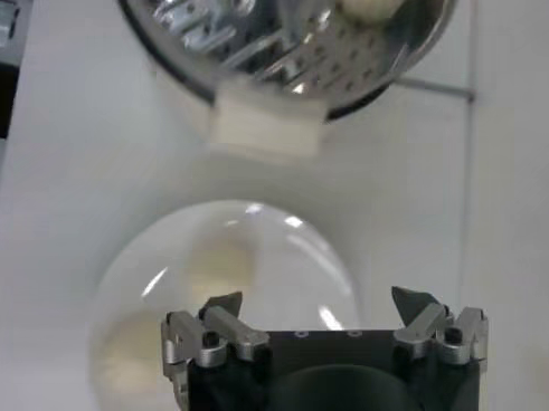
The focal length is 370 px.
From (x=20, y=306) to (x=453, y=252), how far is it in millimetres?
543

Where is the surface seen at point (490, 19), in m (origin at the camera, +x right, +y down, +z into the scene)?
(0.320, -0.276, 0.523)

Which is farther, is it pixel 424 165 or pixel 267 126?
pixel 424 165

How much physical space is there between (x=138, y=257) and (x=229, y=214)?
4.43 inches

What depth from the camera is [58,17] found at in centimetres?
45.6

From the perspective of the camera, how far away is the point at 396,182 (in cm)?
50.7

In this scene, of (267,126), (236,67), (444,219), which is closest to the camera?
(267,126)

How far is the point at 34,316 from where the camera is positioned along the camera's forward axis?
418 millimetres

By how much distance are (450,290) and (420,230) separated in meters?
0.097

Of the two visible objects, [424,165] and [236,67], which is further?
[424,165]

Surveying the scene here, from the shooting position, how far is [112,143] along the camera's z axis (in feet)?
1.477

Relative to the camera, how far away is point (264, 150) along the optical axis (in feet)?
0.939

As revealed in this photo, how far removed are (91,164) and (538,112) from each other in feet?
1.758

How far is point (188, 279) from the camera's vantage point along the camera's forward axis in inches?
17.38

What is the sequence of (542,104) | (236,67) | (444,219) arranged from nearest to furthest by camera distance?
(236,67) → (542,104) → (444,219)

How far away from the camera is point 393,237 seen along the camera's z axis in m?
0.498

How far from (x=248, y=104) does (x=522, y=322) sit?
0.397 m

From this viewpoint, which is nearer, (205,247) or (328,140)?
(205,247)

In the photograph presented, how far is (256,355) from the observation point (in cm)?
14.7

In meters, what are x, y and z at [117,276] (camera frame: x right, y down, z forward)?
(-0.171, 0.078, 0.416)

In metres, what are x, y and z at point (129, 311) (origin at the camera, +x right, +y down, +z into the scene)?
(-0.162, 0.119, 0.423)

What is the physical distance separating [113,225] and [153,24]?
0.259 meters

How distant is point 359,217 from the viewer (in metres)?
0.493
